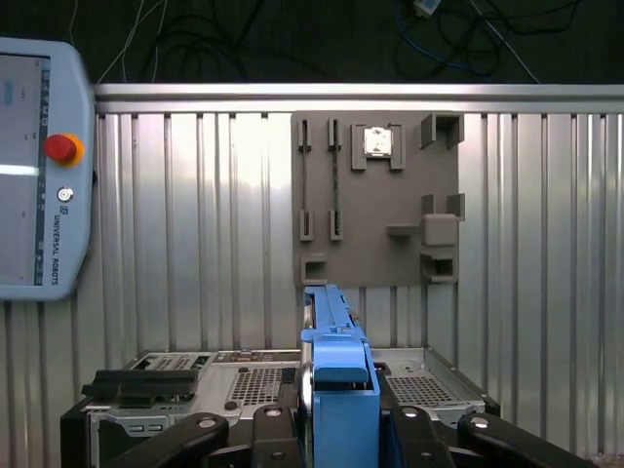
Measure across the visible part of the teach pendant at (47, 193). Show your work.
True size ≈ 29.4 cm
Opposite edges: (47, 41), (47, 300)
Size in pixels = 300 − 41 = 259 px
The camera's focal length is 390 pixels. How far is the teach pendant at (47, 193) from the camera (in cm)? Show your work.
Distance = focal length × true size ÷ size in pixels = 390 × 29.4 ÷ 259 = 44.3 cm
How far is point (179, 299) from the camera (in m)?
0.479
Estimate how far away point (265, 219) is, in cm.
48.0
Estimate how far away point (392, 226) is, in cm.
45.6
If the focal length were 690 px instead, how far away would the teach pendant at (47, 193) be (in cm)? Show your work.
Distance = focal length × true size ÷ size in pixels = 690 × 29.4 ÷ 259 = 78.3 cm
